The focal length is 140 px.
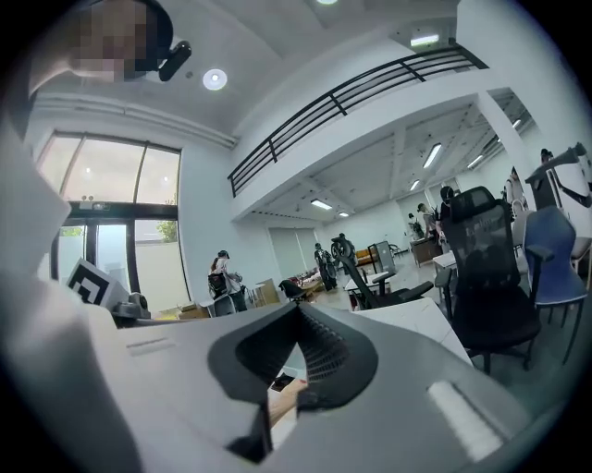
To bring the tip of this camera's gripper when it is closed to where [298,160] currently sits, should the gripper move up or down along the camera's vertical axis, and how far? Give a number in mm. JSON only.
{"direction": "up", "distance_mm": 1235}

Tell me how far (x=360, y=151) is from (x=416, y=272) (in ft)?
9.97

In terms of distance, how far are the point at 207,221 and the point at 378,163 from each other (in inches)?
157.13

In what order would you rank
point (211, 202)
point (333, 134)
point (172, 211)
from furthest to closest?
point (211, 202)
point (172, 211)
point (333, 134)

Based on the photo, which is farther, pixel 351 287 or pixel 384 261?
pixel 384 261

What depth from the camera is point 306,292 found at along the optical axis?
3.31 meters

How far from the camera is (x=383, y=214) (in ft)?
15.27

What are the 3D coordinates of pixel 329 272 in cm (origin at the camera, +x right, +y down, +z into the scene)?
(90.0, 107.0, 374.7)

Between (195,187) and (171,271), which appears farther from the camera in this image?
(195,187)

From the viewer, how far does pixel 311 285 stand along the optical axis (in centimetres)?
357.2

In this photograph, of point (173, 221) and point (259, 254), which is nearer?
point (173, 221)

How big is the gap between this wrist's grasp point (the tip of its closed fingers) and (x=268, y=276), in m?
3.65

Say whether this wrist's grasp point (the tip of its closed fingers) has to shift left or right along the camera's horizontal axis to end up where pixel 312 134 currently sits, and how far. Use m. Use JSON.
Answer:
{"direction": "right", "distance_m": 0.270}

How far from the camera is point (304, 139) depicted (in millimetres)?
2240

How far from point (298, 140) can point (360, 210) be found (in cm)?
375.7

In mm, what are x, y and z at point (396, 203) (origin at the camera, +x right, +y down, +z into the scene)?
(3600, -1093, 4403)

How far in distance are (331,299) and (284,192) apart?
105.38 inches

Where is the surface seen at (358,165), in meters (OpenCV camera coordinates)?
(1.308, -1.458, 2.681)

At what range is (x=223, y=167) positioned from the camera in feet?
10.98

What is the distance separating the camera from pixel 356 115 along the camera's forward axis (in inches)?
60.92

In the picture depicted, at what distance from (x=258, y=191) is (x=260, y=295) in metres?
1.95

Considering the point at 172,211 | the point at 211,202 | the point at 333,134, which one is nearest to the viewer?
the point at 333,134

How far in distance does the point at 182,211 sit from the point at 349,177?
376.2 centimetres

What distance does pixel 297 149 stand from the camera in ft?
6.82

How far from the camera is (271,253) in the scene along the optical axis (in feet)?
12.68

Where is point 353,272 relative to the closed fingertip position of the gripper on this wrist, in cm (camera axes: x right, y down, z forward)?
(35.1, 18.8, 69.4)

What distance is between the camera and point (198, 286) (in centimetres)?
219.7
